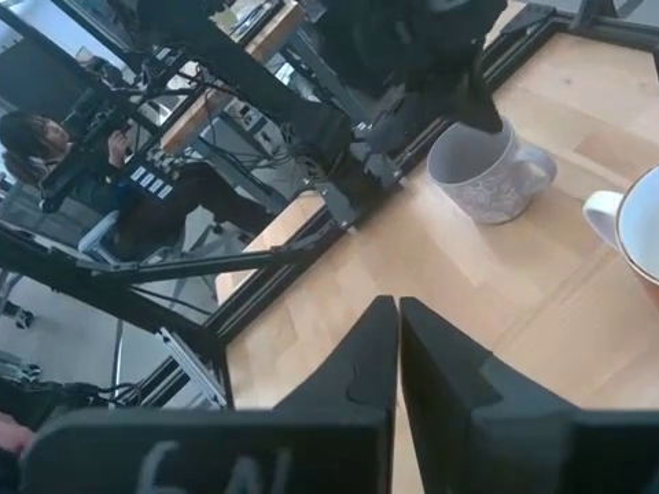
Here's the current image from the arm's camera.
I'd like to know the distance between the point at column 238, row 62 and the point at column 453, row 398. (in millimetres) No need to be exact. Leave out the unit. 556
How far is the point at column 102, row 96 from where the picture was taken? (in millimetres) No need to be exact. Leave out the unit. 2004
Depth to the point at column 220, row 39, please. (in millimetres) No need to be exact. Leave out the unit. 529
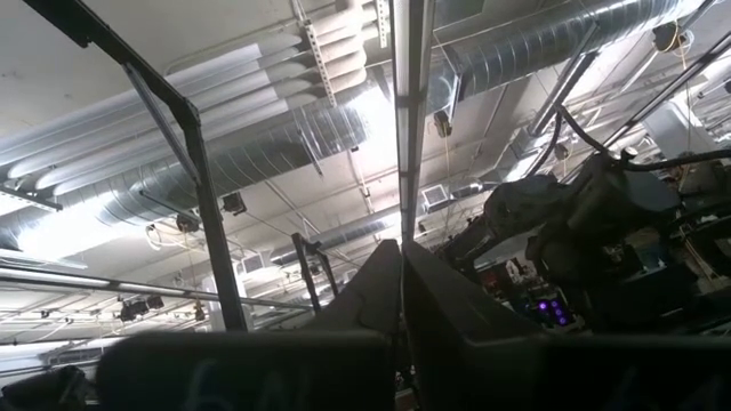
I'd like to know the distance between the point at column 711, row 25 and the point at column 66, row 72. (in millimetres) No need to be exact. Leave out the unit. 5001
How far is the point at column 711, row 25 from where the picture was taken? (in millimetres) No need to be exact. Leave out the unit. 3321
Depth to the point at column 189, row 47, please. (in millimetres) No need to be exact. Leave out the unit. 2103
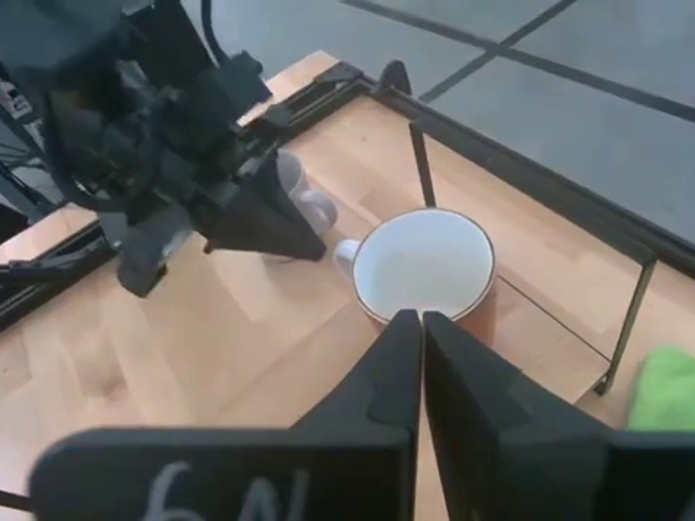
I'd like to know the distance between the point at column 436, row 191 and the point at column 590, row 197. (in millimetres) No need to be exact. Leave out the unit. 175
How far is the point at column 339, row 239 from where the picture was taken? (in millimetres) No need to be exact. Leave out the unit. 565
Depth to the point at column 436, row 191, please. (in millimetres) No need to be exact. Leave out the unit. 575
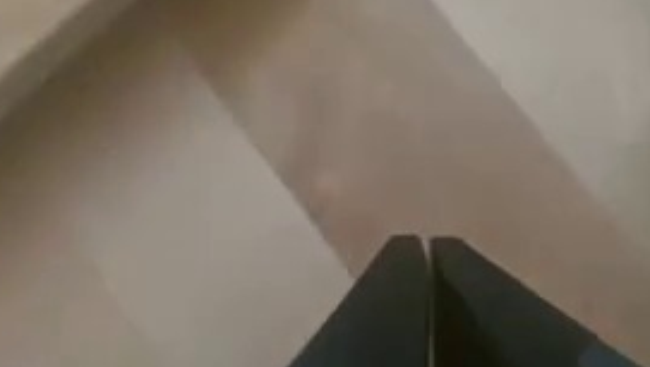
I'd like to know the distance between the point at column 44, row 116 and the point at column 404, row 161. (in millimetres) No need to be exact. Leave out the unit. 76
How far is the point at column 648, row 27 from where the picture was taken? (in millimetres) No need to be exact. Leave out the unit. 146
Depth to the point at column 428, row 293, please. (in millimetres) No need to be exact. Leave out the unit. 95
